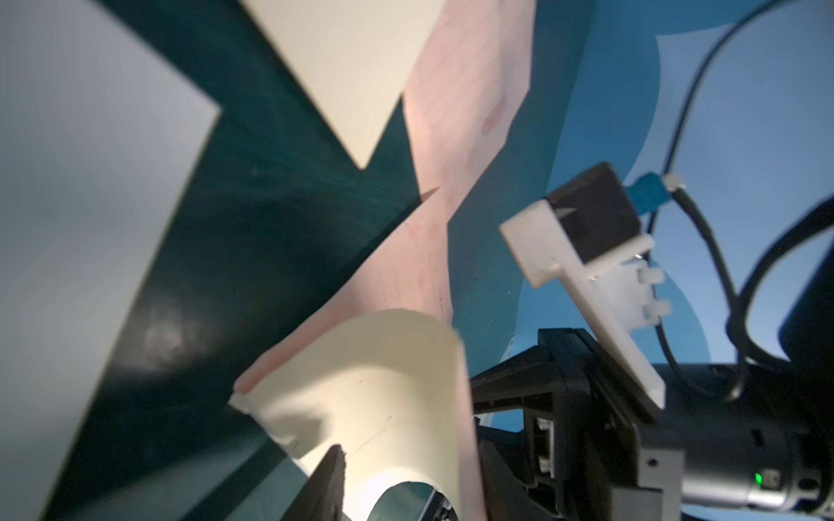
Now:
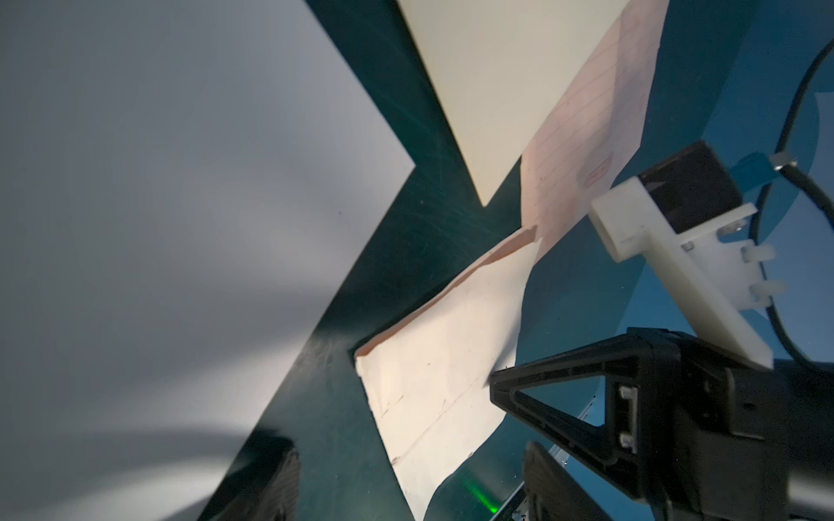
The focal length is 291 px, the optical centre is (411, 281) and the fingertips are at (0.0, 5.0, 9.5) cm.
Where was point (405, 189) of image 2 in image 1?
[213, 155]
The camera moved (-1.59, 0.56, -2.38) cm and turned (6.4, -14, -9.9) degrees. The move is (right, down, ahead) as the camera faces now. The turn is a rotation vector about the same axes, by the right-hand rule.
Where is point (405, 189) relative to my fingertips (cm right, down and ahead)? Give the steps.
Same point in image 1: (213, 155)
Lens distortion: small
Corrected for the turn = (213, 155) rotated by (-6.4, 14, 9.9) degrees = (327, 182)
Shift in x = 327 - 405 = -78 px
Pixels from centre = 327 - 411 = -84 px
Depth = (focal length * move right - pixels from centre * move ahead) / shift = (291 * (-1.59) - (-84) * (-2.38)) / (-78) = (-462.69 - 199.92) / (-78) = -662.61 / (-78) = 8.5 cm
Right of the camera: about -0.2 cm
Down from the camera: about -2.5 cm
From the fingertips = (right, down, depth) - fingertips = (-0.2, -2.5, 8.5) - (0.0, 5.0, 9.5) = (-0.2, -7.5, -1.0) cm
Between the fingers? no
